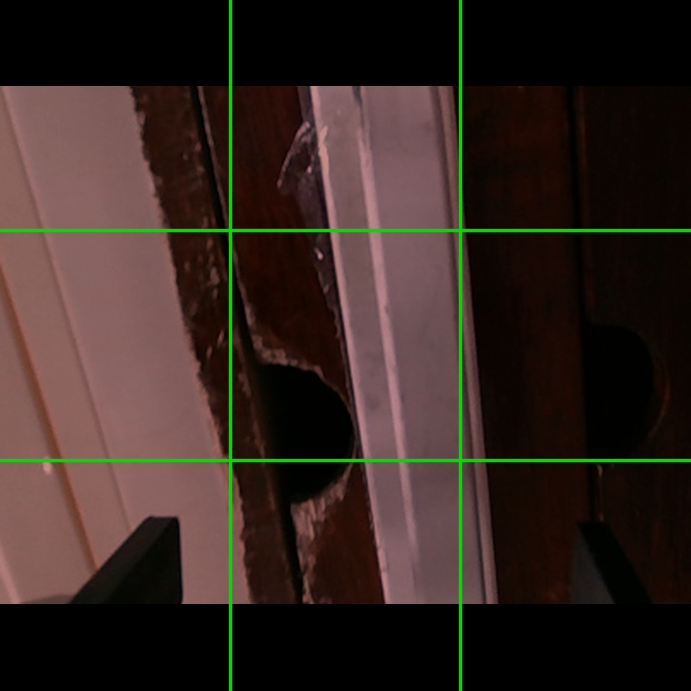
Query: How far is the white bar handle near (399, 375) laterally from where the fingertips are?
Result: 0.3 inches right.
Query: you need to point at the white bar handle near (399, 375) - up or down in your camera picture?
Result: Up.
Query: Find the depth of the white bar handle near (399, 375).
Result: 6.0 inches.
